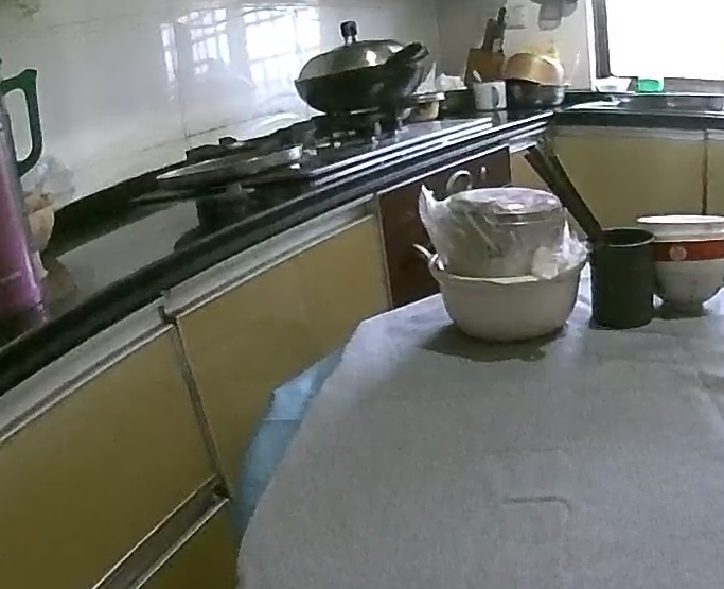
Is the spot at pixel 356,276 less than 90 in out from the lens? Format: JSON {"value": true}
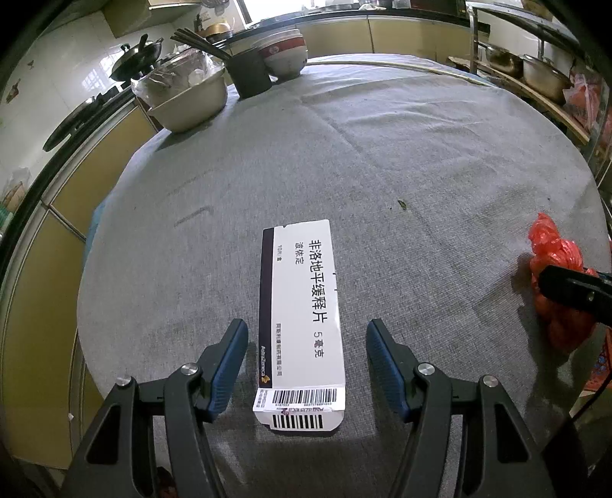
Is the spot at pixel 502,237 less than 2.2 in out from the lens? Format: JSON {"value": false}
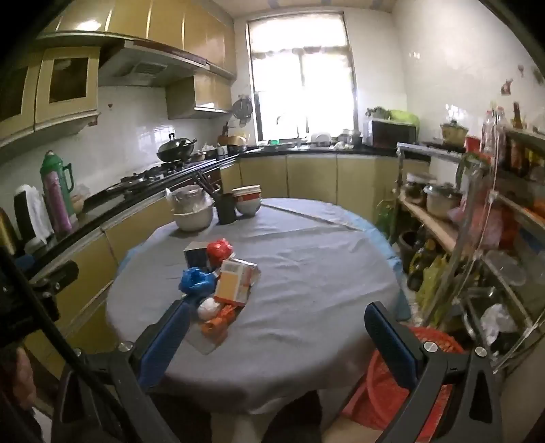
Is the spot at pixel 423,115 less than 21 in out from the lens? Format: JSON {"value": false}
